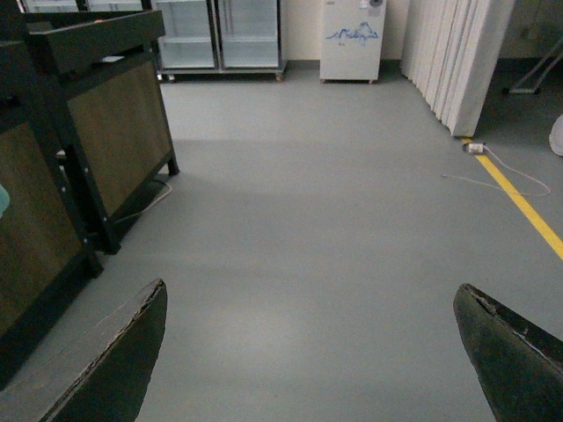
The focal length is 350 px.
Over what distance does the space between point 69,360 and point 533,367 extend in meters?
0.09

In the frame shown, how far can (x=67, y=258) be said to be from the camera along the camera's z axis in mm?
1011

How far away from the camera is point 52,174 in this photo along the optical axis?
0.95m

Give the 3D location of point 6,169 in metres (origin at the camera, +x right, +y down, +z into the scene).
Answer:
(-0.648, -0.109, 0.816)

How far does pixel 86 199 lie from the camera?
109.2 centimetres

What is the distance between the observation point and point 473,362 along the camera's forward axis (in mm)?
92

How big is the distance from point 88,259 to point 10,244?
271 millimetres

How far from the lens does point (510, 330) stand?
0.08m

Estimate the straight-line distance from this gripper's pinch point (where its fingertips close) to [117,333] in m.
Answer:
0.05

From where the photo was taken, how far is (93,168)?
3.646 feet

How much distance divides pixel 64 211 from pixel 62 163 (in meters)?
0.14

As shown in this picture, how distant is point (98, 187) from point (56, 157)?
182 mm

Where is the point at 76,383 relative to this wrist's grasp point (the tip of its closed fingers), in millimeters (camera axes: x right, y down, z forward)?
(-45, 8, -38)

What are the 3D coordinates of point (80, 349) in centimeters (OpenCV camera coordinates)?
(-4.0, 2.7, 7.0)

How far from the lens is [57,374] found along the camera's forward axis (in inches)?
2.50

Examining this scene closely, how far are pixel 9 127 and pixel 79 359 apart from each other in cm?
99.1

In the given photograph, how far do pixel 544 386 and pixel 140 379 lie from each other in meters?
0.09

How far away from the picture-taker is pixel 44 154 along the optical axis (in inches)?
36.22

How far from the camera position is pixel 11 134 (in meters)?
0.83

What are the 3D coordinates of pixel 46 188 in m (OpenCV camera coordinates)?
(-0.631, -0.072, 0.930)
